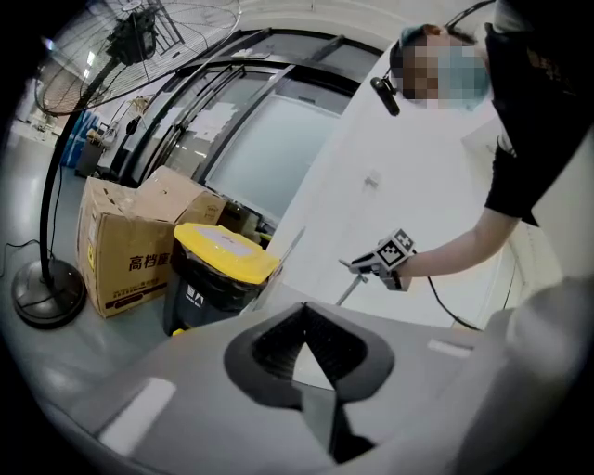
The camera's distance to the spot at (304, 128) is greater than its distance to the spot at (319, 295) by 37 centimeters.
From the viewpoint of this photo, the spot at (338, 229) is 78 centimeters away.
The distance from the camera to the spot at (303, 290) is 77 centimeters.
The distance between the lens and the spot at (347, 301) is 76 centimeters.
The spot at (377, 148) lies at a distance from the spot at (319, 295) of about 101 centimeters.
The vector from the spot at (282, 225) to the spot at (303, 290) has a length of 39 centimeters.
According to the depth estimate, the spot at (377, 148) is 79 centimeters from the camera.
